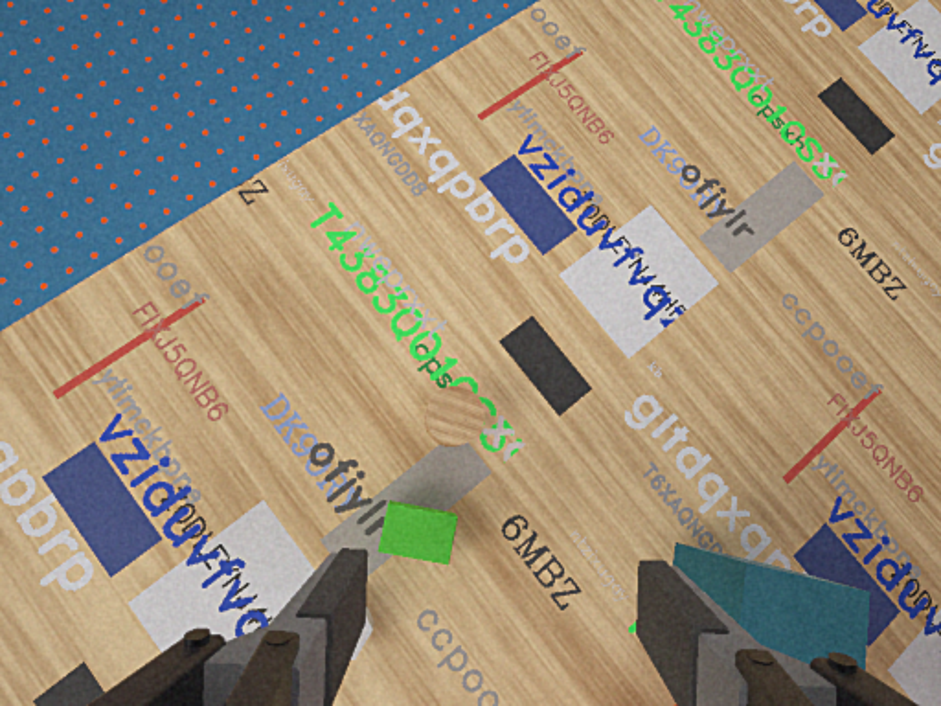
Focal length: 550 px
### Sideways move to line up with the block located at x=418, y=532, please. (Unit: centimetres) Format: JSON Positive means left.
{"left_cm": 2.8}

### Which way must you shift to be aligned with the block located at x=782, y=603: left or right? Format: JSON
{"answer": "right"}

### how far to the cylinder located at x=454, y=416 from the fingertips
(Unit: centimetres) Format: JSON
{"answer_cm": 6.4}

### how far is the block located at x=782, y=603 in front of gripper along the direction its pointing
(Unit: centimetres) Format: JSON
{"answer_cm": 2.0}

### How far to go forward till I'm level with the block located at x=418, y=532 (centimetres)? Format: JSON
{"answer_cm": 4.2}

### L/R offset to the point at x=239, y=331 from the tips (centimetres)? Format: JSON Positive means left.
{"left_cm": 10.1}

